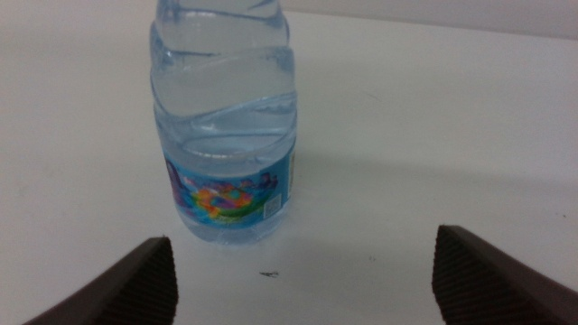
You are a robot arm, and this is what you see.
From the end effector fingertips to the bottle seen at (226, 126) it is 7.7 centimeters.
